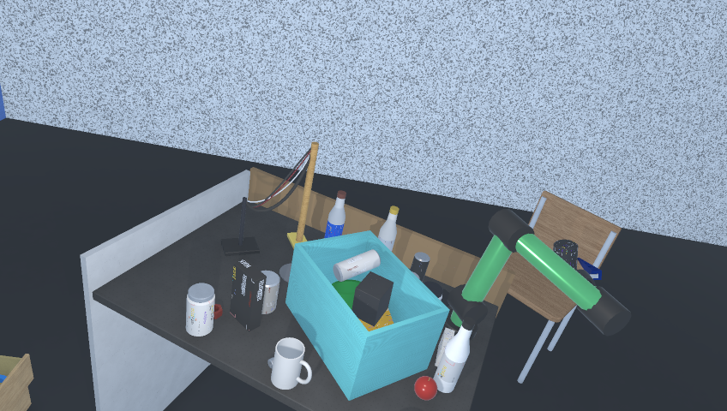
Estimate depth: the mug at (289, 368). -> About 113 cm.
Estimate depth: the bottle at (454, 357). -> About 120 cm.
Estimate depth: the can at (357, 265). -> About 133 cm.
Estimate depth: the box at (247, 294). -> About 126 cm.
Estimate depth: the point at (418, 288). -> About 129 cm.
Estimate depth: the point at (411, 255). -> About 174 cm.
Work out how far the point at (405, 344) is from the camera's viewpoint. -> About 118 cm.
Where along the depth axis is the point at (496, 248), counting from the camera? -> About 133 cm.
